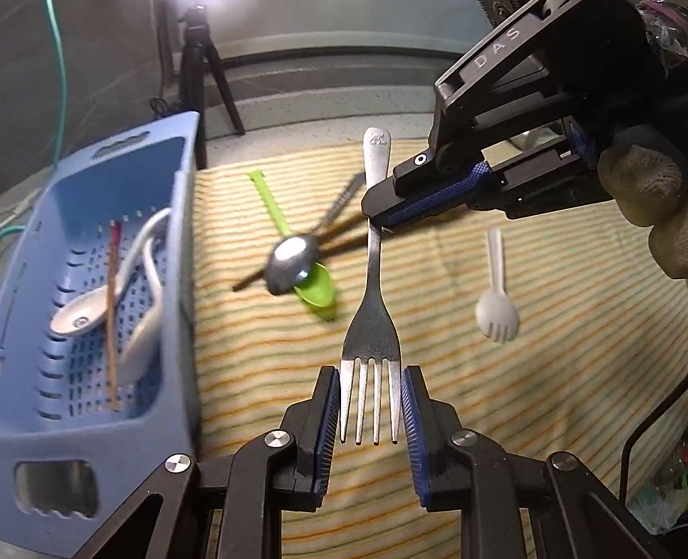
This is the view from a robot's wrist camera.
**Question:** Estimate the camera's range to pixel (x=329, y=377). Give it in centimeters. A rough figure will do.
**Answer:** Approx. 11 centimeters

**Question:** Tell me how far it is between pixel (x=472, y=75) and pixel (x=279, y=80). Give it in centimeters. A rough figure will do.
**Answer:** Approx. 42 centimeters

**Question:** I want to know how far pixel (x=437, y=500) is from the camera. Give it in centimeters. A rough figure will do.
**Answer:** Approx. 6 centimeters

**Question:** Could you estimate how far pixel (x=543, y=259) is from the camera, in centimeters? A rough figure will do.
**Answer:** Approx. 25 centimeters

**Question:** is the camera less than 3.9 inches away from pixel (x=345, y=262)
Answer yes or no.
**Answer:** No

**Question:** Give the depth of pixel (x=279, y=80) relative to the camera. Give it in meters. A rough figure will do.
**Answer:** Approx. 0.42 meters

